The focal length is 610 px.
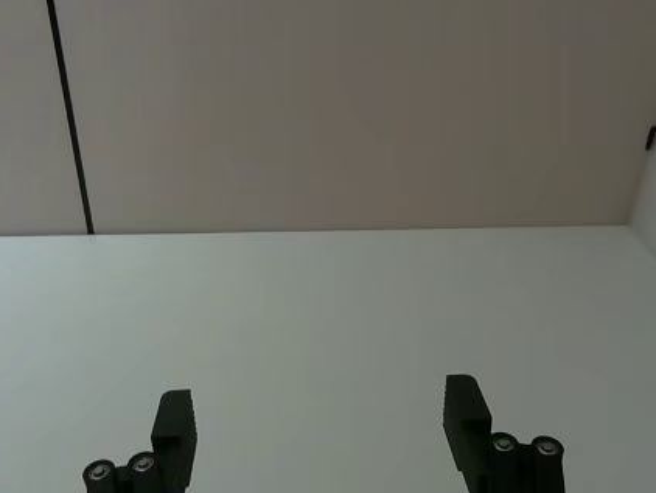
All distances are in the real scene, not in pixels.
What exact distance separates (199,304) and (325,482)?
0.150 m

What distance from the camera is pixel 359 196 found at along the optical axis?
45.3cm

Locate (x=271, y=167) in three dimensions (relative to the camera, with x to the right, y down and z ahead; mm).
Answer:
(-40, -57, 433)

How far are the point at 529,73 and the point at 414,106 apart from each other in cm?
7.9

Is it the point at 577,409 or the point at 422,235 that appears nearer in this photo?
the point at 577,409

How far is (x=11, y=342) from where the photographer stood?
14.21 inches

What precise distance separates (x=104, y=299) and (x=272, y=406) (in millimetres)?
141

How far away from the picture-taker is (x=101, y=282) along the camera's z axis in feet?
1.342

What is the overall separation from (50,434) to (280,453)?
117 millimetres

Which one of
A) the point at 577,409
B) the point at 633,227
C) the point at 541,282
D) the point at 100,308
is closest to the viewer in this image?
the point at 577,409

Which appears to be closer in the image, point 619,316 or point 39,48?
point 39,48

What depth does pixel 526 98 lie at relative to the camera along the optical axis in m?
0.420

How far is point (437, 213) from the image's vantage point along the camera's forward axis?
467 millimetres

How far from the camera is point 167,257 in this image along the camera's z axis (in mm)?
433

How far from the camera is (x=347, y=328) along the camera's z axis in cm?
38.7

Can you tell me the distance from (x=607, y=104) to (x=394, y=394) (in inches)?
10.00

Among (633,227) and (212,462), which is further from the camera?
(633,227)

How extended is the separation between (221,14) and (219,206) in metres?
0.137

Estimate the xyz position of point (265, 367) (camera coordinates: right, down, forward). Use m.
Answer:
(-0.037, 0.070, 0.357)

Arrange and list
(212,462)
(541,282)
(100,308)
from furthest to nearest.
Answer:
1. (541,282)
2. (100,308)
3. (212,462)

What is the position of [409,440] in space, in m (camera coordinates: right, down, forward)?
(0.042, 0.100, 0.320)

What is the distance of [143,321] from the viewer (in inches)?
15.06

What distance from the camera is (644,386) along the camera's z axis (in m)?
0.359
